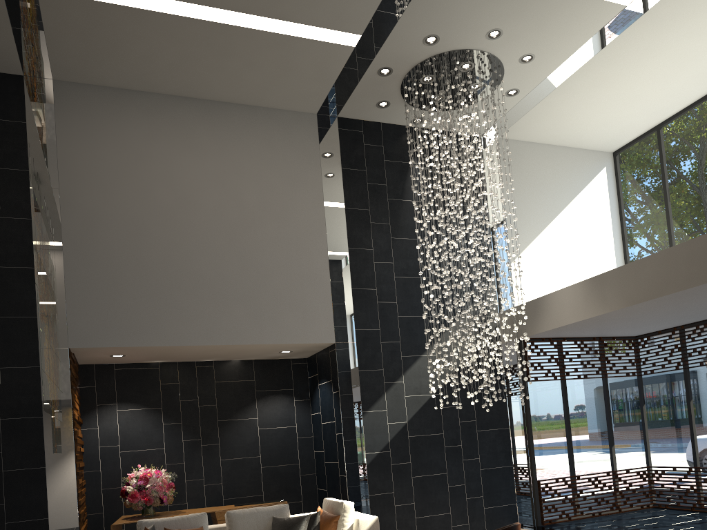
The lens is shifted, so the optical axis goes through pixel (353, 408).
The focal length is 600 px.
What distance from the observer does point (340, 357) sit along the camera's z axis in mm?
7918

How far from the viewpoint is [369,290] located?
814 centimetres

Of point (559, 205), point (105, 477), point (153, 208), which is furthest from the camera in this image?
point (559, 205)

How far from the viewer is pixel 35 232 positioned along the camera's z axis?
6.69 metres

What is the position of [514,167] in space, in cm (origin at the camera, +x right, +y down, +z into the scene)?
(250, -373, 922)

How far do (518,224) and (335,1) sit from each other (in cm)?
436

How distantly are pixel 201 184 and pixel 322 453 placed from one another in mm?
3951

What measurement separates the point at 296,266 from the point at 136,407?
9.58ft

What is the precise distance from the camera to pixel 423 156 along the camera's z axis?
8635mm

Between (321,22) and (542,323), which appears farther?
(542,323)

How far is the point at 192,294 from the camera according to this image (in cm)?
727

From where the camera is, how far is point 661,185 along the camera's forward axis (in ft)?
30.2

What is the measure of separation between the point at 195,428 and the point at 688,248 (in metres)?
6.45

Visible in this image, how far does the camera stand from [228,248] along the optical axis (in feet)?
24.5

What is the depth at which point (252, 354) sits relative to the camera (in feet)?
27.2

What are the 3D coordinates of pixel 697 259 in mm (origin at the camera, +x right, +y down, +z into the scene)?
(3567, -1543, 6171)

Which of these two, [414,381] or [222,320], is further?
[414,381]

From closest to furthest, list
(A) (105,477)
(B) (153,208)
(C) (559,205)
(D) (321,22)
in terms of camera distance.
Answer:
(D) (321,22) → (B) (153,208) → (A) (105,477) → (C) (559,205)

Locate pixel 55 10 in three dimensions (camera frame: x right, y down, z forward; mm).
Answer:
(-2918, -3900, 5831)

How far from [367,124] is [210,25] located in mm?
2714

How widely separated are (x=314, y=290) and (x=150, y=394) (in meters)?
2.70

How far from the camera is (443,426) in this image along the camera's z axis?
841 cm

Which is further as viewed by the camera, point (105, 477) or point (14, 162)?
point (105, 477)
